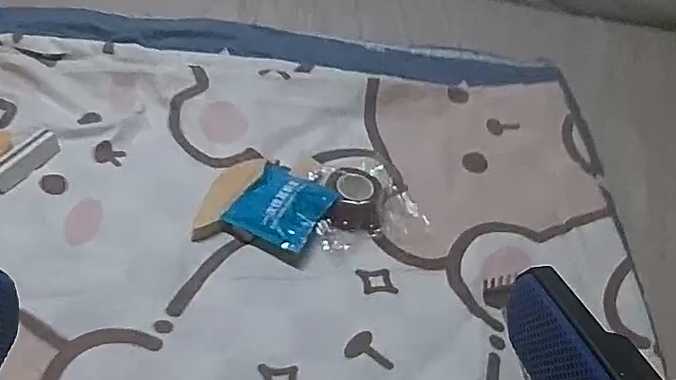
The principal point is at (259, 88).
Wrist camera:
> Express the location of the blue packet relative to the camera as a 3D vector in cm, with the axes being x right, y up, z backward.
(1.0, -7.7, -42.1)
